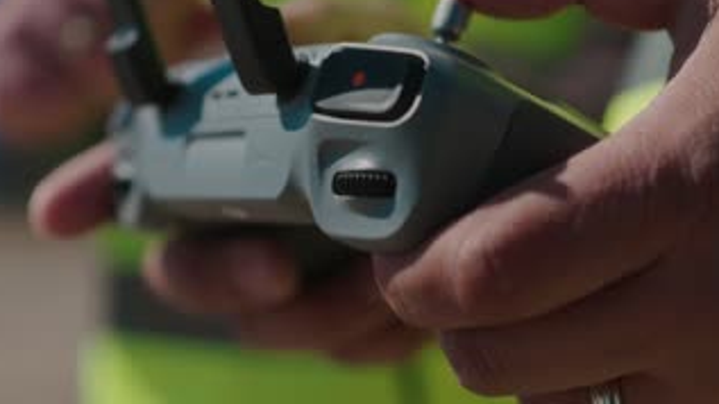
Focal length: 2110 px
the drone remote controller depth (from camera): 62.5 centimetres
distance from the drone remote controller at 307,110 to the control button at 368,85: 2.6 centimetres
camera range to the control button at 368,85: 60.8 centimetres
point 85,32 camera distance: 93.2 centimetres
distance camera to point 343,184: 61.0 centimetres
point 66,198 depth from viewpoint: 86.2 centimetres
depth at point 699,128: 58.6 centimetres
d(point 699,128, point 66,198): 35.1 centimetres
